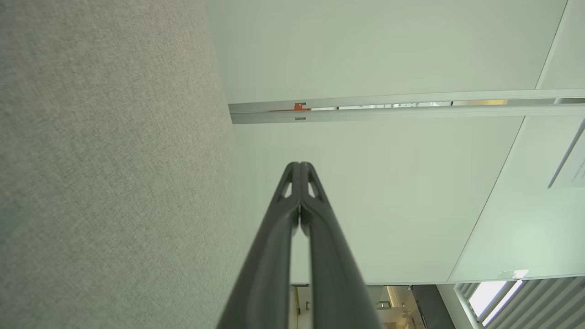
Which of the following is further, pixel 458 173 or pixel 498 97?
pixel 458 173

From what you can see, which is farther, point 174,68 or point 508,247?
point 508,247

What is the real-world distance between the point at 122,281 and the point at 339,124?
2.190 ft

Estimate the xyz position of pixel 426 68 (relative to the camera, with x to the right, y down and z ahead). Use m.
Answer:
(0.383, -0.252, 0.633)

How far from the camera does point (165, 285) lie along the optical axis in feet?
0.704

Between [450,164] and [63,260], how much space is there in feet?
3.134

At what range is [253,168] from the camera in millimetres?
830

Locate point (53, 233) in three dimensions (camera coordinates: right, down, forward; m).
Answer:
(-0.140, 0.046, 0.122)

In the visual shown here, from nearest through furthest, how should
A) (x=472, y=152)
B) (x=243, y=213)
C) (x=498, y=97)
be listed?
(x=243, y=213), (x=498, y=97), (x=472, y=152)

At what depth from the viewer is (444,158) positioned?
770 millimetres

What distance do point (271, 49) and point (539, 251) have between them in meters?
1.435

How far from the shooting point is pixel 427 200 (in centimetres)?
86.0

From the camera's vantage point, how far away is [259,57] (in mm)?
655

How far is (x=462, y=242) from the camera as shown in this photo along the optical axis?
94.8cm

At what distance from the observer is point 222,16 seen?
0.609m

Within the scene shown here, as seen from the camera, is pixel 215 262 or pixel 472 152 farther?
pixel 472 152

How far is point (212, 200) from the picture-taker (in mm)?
319

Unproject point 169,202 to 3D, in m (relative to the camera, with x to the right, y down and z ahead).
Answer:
(-0.125, 0.047, 0.225)

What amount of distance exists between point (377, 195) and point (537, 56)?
624mm

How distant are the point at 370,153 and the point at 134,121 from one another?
71.8 centimetres

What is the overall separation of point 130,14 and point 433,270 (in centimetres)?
135.2

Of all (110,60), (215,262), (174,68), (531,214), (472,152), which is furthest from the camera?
(531,214)

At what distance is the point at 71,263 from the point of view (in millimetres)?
132
